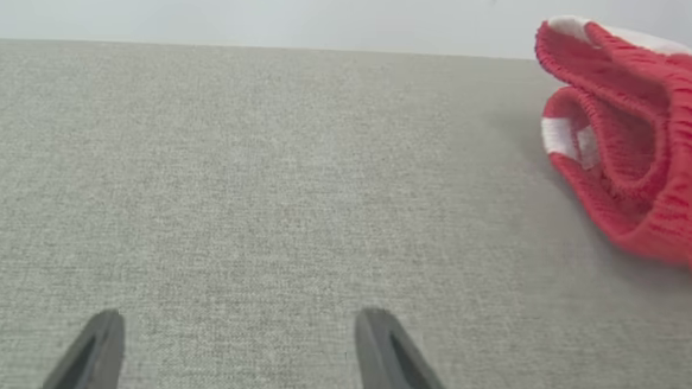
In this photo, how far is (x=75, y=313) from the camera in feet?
0.572

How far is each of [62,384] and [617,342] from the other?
0.180 metres

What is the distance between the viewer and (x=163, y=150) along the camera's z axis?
262 mm

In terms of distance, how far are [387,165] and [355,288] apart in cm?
8.5

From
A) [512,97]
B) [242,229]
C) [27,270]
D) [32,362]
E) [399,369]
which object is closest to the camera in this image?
[399,369]

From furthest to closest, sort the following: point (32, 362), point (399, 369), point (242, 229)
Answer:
point (242, 229), point (32, 362), point (399, 369)

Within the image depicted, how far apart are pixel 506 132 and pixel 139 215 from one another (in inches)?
7.52

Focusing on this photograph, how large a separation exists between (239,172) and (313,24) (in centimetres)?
39.2

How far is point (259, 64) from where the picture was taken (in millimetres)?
377

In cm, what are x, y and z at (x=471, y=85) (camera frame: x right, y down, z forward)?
(7.2, -6.1, 37.7)

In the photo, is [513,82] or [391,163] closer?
[391,163]

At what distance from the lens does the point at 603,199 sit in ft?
0.830

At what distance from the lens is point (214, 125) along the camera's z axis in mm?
291

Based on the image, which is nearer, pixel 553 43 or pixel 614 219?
pixel 614 219

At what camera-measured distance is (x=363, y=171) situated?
0.877ft

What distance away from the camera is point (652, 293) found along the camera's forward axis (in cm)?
22.5

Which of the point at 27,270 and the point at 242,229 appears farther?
the point at 242,229

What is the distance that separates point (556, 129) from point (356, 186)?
10.4 centimetres

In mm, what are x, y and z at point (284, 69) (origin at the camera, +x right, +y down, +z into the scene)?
(-38, -75, 373)

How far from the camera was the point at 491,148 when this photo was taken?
0.988 ft

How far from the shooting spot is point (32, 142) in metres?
0.259

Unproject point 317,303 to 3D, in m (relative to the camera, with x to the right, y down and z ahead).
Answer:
(-0.009, 0.036, 0.194)

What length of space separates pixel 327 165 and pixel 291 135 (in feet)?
0.103
